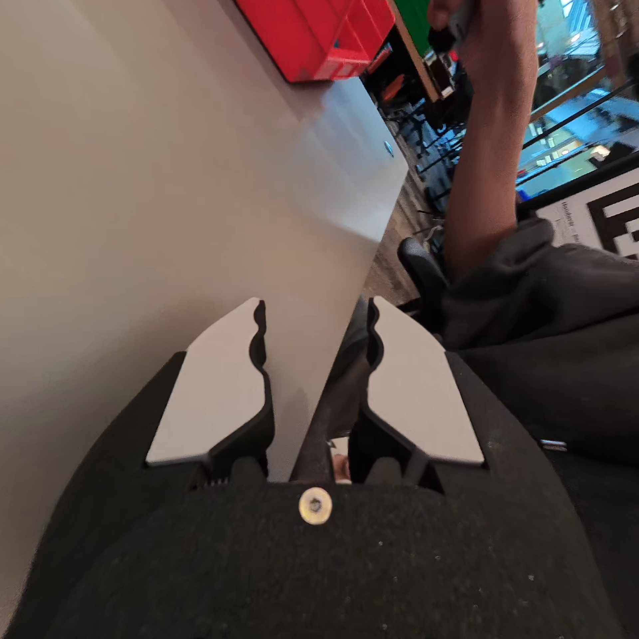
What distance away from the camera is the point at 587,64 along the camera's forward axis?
14.665ft

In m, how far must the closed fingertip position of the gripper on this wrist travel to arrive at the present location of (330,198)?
0.209

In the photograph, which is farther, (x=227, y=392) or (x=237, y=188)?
(x=237, y=188)

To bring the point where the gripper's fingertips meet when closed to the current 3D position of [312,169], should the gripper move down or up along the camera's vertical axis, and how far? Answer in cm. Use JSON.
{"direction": "up", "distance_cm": 15.6}

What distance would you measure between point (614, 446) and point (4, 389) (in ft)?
1.213

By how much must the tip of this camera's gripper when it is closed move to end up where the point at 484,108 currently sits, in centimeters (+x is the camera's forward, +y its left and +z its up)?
(14.3, -17.7, 21.5)

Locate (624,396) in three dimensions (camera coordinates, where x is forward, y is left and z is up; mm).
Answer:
(219, -249, -63)

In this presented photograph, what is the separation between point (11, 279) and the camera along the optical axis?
0.347 feet

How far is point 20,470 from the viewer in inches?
3.67

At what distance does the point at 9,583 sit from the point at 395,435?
0.131 meters

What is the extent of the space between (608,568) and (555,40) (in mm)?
7626

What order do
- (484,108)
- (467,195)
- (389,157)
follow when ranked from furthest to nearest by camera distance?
(389,157)
(467,195)
(484,108)

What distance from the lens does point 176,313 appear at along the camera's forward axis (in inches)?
5.80

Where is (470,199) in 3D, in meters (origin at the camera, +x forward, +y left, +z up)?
(0.370, -0.208, 0.166)

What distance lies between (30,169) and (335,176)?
0.281 meters

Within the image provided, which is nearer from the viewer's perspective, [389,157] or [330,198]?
[330,198]

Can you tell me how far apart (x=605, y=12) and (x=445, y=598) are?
7491mm

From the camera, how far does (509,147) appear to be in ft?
0.973

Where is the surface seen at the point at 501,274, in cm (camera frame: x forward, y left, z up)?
(37.6, -25.5, 6.4)

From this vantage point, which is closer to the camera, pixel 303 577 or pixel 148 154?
pixel 303 577

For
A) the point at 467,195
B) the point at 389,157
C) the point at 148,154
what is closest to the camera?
the point at 148,154

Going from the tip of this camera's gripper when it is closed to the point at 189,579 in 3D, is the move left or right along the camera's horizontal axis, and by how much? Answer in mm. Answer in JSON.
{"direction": "left", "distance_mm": 19}

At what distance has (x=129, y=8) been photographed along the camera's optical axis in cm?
18.5

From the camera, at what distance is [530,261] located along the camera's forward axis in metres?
0.368

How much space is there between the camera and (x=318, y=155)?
0.316m

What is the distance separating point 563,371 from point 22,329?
1.276ft

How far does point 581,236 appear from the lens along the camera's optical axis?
1.642 feet
